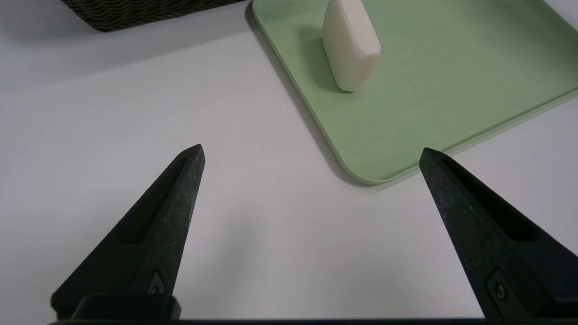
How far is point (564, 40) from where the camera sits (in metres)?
0.38

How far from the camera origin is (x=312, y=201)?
0.841ft

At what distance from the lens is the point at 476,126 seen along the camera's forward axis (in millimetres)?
307

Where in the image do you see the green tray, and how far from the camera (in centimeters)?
(428,113), 30.7 centimeters

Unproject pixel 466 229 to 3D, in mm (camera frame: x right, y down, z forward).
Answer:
(57, 21, 92)

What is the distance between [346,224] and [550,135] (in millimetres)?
257

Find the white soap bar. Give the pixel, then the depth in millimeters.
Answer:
(350,50), 264 millimeters

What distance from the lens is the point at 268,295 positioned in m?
0.22

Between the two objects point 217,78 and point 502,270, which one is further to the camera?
point 217,78

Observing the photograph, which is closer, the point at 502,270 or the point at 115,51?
the point at 502,270

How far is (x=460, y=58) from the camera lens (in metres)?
0.35

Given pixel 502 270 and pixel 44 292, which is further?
pixel 44 292

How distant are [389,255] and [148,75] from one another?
0.939 ft

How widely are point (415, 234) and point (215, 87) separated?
0.770ft

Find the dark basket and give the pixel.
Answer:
(136,11)

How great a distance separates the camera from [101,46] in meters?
0.30

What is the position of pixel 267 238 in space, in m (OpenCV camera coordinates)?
(-0.018, 0.061, 0.240)

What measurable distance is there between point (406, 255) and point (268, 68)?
22.8 cm

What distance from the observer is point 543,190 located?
28.5 centimetres

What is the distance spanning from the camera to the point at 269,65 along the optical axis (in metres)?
0.31
